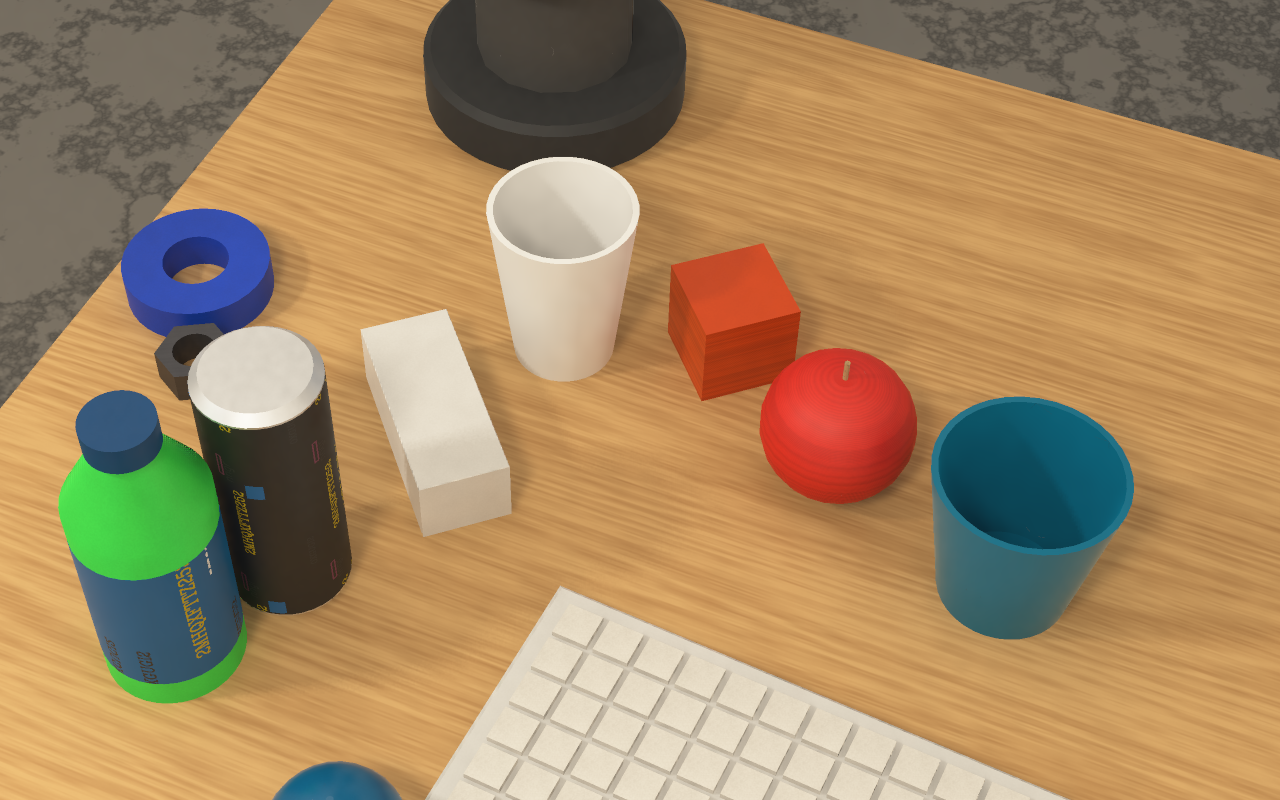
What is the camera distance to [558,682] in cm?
84.1

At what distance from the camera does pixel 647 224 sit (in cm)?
103.7

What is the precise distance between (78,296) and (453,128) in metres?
0.877

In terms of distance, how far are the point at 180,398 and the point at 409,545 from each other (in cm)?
14.0

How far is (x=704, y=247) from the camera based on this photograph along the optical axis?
1027 millimetres

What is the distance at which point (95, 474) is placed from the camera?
760mm

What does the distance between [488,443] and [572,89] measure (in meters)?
0.236

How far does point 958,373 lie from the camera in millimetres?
976

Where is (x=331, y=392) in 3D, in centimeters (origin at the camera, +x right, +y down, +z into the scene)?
(-14.6, -0.4, 95.9)

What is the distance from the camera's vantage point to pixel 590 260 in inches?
35.16

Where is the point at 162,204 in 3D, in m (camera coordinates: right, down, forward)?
(-0.449, -0.184, 1.912)

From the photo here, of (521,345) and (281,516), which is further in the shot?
(521,345)

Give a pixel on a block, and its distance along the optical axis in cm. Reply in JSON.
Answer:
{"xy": [436, 423], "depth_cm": 90.3}

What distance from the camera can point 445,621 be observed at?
0.877 m

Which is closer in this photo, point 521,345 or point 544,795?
point 544,795

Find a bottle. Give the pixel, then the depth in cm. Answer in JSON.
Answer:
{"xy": [151, 553], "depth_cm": 77.0}

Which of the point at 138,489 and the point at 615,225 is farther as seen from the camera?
the point at 615,225

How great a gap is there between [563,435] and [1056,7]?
4.423 feet

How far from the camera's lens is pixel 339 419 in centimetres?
94.8
